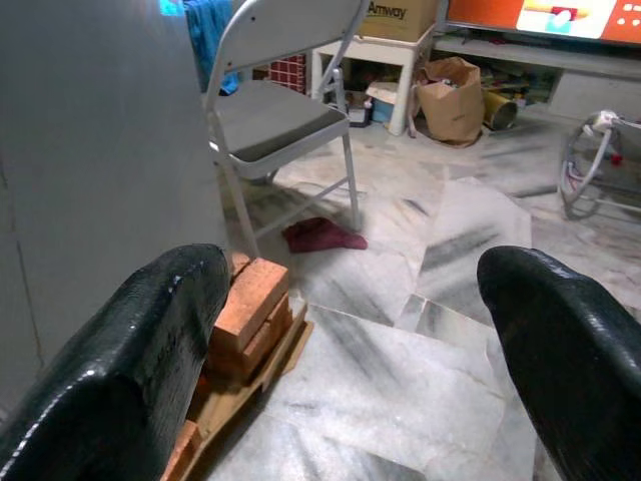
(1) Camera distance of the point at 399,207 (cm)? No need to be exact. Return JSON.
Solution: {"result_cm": 139}
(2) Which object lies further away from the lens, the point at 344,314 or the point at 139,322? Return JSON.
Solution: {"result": "point at 344,314"}
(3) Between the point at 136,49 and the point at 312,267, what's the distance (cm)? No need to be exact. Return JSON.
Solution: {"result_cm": 77}
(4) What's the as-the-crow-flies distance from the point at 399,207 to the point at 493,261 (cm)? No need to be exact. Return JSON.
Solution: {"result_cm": 132}
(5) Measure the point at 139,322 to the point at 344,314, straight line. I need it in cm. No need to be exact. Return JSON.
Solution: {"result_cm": 100}
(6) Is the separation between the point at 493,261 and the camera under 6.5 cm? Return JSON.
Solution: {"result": false}
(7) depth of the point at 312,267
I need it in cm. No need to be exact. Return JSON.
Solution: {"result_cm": 117}
